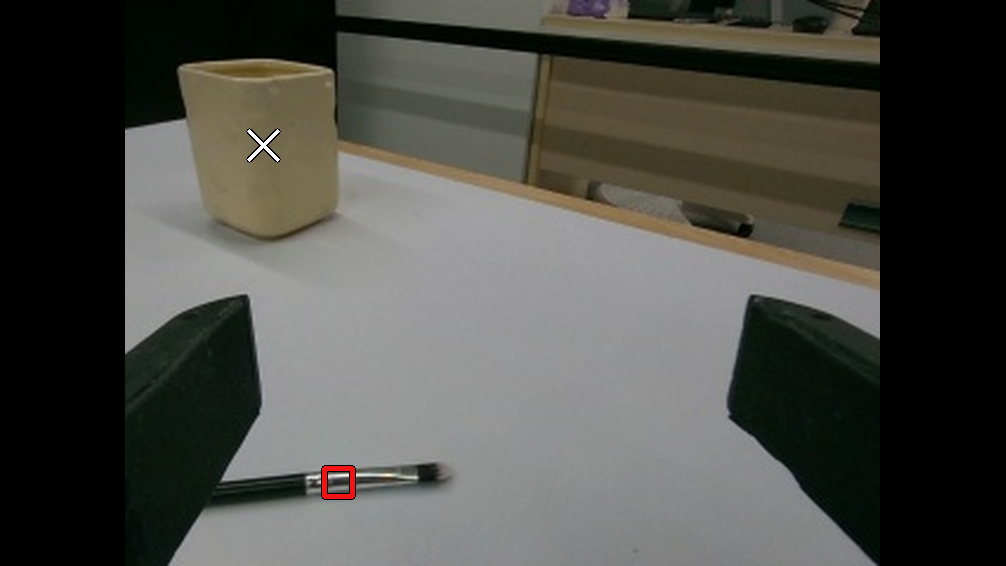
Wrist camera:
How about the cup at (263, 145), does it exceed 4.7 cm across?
yes
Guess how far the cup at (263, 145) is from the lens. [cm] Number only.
32.4
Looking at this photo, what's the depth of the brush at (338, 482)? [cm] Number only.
18.5
